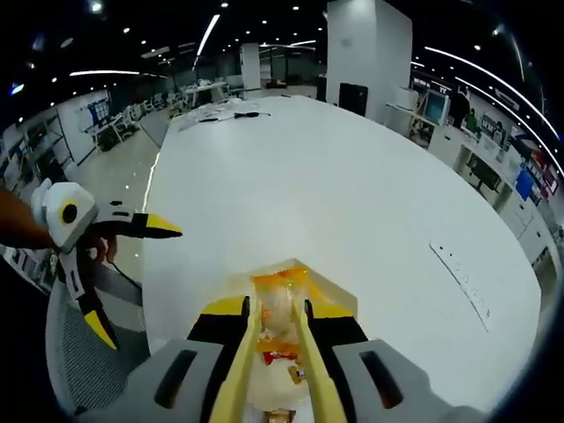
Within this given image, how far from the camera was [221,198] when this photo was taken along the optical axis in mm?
432

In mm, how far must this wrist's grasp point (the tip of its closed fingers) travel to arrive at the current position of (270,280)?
21

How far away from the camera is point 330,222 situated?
373 millimetres

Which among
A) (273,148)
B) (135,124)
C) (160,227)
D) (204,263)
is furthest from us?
(135,124)

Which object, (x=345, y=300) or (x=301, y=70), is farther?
(x=301, y=70)

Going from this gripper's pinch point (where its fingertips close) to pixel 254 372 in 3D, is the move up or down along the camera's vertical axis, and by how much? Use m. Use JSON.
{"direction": "down", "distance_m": 0.150}

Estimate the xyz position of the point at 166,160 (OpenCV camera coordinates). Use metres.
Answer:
(-0.434, -0.217, 0.608)

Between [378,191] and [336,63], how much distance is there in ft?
9.492

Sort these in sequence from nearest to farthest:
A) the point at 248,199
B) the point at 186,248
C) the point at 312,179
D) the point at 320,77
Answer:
the point at 186,248 → the point at 248,199 → the point at 312,179 → the point at 320,77

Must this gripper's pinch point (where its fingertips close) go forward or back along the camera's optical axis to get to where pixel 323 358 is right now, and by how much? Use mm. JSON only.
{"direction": "back", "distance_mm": 74}

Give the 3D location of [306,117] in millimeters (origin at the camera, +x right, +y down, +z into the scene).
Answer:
(148, -537, 903)

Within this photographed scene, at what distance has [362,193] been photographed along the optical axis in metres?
0.439

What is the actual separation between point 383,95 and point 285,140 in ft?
7.597

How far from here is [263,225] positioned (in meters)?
0.371

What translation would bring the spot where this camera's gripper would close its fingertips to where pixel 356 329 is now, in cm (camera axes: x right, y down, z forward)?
(2.3, -0.6, -6.2)

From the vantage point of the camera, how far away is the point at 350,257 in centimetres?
31.2

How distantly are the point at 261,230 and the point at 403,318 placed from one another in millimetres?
308

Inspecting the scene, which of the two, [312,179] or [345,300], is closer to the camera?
[345,300]

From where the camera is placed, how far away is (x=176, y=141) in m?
0.754

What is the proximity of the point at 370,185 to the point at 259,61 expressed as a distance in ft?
19.304

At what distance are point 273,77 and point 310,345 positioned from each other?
6153 millimetres

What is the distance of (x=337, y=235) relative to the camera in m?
0.349

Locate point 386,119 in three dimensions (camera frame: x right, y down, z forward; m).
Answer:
(1.526, -1.383, 2.064)

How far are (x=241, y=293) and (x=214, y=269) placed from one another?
69 mm

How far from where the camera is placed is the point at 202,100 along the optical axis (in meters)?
4.052

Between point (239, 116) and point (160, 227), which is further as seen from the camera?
point (239, 116)

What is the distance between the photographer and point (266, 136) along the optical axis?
704 millimetres
